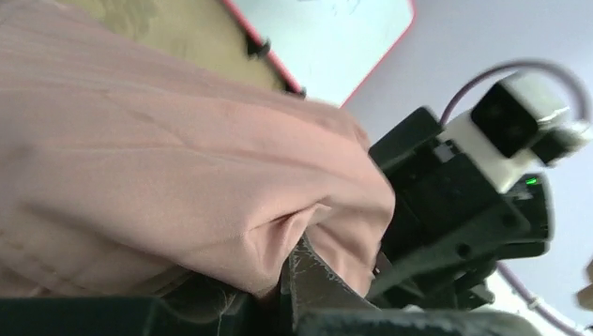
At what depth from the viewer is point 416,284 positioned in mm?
247

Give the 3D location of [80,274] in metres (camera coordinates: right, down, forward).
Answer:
(-0.051, 0.025, 0.094)

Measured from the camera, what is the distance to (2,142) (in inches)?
3.78

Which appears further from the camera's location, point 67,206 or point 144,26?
point 144,26

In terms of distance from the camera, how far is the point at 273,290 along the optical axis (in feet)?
0.29

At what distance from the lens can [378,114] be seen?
0.85 m

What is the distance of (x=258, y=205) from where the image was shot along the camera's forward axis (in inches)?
3.81

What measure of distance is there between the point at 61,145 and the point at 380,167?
0.19 metres

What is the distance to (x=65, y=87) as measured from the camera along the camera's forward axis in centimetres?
10.6

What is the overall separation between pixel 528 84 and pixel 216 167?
223 millimetres

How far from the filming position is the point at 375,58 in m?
0.83

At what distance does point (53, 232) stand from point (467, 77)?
0.83 meters

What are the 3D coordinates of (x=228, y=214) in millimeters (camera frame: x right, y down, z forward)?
(-15, 11, 92)

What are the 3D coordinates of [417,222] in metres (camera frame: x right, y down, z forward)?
(0.076, 0.034, 0.253)

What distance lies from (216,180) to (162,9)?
0.40 m

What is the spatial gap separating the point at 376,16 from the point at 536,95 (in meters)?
0.57

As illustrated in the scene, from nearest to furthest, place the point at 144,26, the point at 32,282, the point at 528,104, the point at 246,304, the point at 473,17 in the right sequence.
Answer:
the point at 246,304 → the point at 32,282 → the point at 528,104 → the point at 144,26 → the point at 473,17

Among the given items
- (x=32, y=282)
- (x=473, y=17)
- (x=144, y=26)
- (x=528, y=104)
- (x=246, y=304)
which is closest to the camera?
(x=246, y=304)

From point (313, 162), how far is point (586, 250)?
796 mm

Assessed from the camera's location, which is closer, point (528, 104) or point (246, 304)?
point (246, 304)

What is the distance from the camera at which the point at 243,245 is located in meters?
0.09

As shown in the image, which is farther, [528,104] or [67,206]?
[528,104]

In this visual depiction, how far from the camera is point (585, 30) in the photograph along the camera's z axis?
2.370 ft
